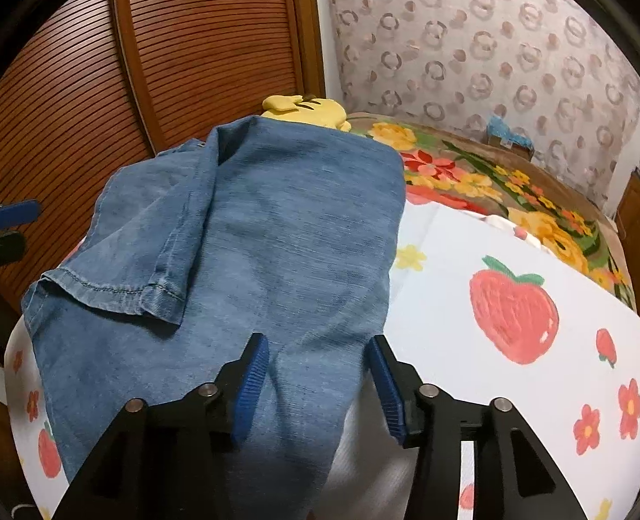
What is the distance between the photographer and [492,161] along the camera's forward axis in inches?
33.80

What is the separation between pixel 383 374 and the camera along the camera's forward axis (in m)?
0.09

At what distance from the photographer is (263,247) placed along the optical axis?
0.525ft

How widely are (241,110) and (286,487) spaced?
3.208 ft

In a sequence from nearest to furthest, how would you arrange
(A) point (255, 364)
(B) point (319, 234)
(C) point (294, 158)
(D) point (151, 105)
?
(A) point (255, 364) → (B) point (319, 234) → (C) point (294, 158) → (D) point (151, 105)

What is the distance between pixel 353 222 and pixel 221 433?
141 mm

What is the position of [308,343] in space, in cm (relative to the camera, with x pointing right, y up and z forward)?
(-0.5, -3.9, 12.2)

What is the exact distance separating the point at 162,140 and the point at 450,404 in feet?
2.73

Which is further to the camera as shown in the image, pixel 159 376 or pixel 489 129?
pixel 489 129

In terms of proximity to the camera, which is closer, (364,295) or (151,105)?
(364,295)

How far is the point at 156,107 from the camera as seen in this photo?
0.55 metres

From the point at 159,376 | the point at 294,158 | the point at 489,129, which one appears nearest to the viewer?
the point at 159,376

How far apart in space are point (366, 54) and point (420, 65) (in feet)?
1.23

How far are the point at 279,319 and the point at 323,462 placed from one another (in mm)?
74

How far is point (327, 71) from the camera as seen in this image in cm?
161.3

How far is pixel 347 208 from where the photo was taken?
17.6 centimetres

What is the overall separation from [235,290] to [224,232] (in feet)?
0.14

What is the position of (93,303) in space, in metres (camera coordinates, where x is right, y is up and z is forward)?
(-0.156, -0.027, 0.134)

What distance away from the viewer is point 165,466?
4.7cm

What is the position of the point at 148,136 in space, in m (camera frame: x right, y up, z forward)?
(-0.472, 0.354, 0.576)

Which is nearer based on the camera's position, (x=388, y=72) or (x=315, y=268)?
(x=315, y=268)

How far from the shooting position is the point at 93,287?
136 millimetres

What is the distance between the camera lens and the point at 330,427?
9.8 cm
